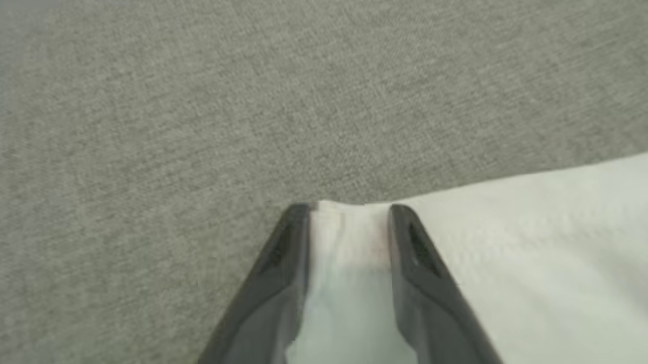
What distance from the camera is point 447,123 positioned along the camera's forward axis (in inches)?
4.21

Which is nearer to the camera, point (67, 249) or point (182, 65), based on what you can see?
point (67, 249)

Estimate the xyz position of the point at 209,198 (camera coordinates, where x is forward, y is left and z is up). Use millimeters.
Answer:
(102, 27, -4)

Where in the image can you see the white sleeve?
(606, 286)

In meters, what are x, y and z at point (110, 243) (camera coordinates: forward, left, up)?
(0.097, 0.049, -0.014)

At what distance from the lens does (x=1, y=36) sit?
0.134 meters

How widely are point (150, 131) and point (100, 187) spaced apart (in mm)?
19

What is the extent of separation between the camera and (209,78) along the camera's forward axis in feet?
0.392

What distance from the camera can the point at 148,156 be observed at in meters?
0.108

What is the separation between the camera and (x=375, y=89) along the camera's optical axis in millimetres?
114

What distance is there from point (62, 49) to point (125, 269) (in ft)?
0.252

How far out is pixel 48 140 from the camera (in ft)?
0.367

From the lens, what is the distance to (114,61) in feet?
0.409

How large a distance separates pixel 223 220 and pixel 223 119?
0.029 metres

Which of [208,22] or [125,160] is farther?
[208,22]

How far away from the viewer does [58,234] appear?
9.9 cm

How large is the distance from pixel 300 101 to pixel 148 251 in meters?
0.053

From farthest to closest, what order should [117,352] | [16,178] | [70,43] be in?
[70,43], [16,178], [117,352]
